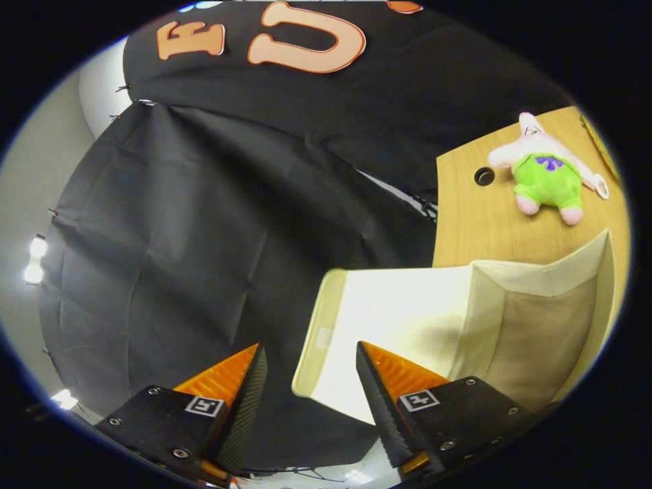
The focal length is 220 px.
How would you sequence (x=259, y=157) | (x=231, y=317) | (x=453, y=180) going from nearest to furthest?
1. (x=453, y=180)
2. (x=231, y=317)
3. (x=259, y=157)

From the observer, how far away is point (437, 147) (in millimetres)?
718

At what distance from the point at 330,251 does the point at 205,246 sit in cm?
45.7

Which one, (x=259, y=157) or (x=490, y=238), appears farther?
(x=259, y=157)

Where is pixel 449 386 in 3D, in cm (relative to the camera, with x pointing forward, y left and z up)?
(6.4, -5.4, -6.7)

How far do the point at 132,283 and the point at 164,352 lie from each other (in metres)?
0.295

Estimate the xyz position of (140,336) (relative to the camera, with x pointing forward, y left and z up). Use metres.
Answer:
(0.492, 0.618, -0.353)

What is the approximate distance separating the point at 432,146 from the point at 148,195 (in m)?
1.106

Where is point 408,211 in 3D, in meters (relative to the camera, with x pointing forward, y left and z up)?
(1.017, -0.399, 0.184)

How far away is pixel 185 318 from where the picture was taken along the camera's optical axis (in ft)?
1.908

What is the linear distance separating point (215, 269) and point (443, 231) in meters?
0.696

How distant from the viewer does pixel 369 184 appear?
3.121ft

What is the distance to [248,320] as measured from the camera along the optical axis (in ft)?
2.191

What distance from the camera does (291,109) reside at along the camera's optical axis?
716mm

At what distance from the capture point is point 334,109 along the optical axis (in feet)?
2.248

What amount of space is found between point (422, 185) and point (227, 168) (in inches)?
33.85

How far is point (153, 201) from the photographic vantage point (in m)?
0.626

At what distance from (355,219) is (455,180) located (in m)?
0.463

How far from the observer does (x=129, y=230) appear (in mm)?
571

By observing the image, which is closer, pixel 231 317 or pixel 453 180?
pixel 453 180

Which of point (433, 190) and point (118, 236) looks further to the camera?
point (433, 190)

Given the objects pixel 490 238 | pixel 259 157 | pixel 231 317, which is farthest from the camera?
pixel 259 157

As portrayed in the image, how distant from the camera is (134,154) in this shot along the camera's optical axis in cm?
61.4
